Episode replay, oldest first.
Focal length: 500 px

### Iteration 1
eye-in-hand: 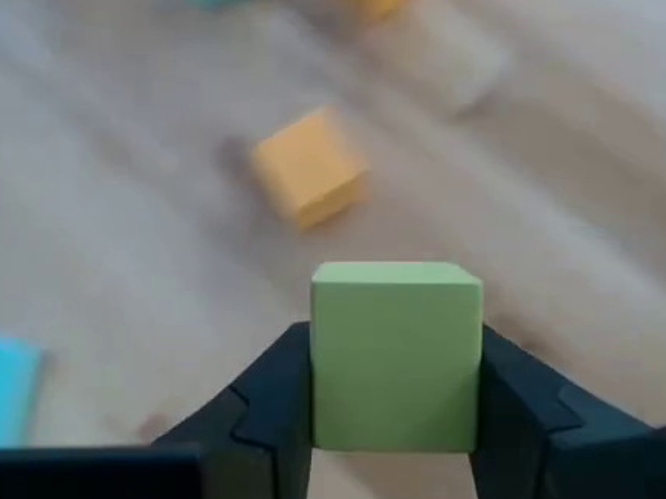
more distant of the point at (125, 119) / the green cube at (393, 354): point at (125, 119)

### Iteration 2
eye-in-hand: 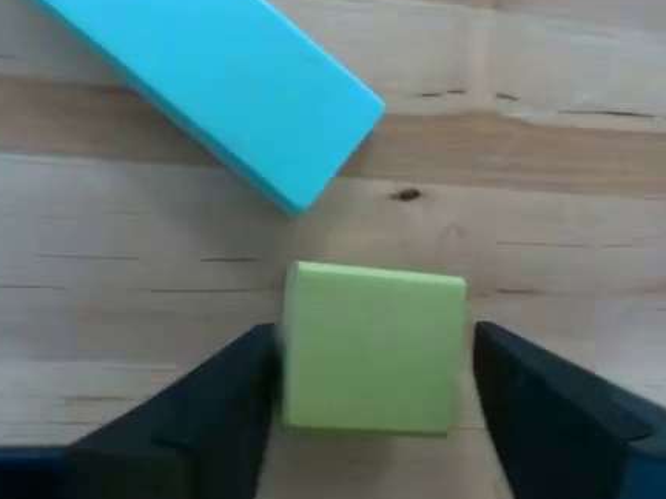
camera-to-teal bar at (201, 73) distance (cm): 10.0
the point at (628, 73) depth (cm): 13.5
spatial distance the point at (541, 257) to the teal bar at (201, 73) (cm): 9.2
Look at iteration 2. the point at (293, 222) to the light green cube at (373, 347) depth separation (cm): 3.0
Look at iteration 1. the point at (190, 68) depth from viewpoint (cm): 22.5
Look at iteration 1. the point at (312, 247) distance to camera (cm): 20.8
